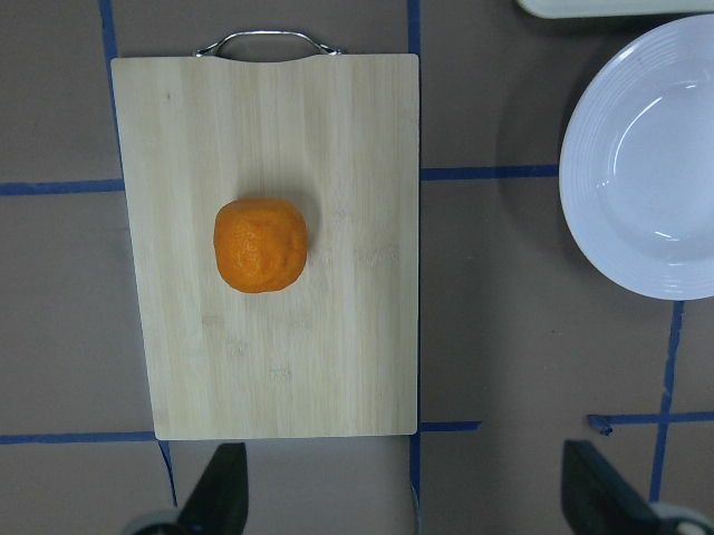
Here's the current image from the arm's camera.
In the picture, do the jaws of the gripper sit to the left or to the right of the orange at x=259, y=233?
Right
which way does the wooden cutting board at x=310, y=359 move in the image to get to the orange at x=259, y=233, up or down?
Up
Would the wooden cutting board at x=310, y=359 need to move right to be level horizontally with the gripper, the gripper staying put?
Yep
